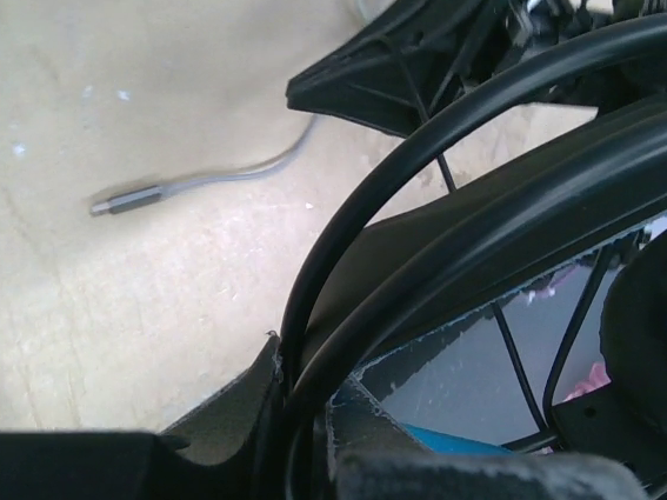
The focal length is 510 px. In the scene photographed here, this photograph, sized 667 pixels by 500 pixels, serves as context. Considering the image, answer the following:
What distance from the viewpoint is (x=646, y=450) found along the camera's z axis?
18.3cm

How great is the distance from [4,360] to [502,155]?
0.505 meters

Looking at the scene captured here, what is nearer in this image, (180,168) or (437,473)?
(437,473)

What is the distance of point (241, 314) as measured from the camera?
0.415 meters

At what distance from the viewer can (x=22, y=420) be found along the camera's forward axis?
33.4 centimetres

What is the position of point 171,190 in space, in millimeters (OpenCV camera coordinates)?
(-116, -43, 363)

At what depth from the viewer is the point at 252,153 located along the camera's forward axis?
0.394 m

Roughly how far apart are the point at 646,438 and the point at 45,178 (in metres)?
0.345

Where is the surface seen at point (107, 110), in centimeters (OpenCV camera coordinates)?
(-14.7, -9.1, 32.9)

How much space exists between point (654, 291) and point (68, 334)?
342 mm

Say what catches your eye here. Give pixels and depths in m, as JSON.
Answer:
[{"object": "pale grey lead", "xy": [126, 199], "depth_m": 0.343}, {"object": "headband", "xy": [539, 211], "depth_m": 0.088}]

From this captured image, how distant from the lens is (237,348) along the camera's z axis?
0.418 metres

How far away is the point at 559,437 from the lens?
0.205 m

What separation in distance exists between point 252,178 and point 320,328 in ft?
0.962

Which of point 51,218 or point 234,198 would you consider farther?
point 234,198

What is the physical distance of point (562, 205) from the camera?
87 mm

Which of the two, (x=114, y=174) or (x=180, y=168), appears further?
(x=180, y=168)

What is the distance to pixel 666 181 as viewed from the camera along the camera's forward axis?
0.307 ft
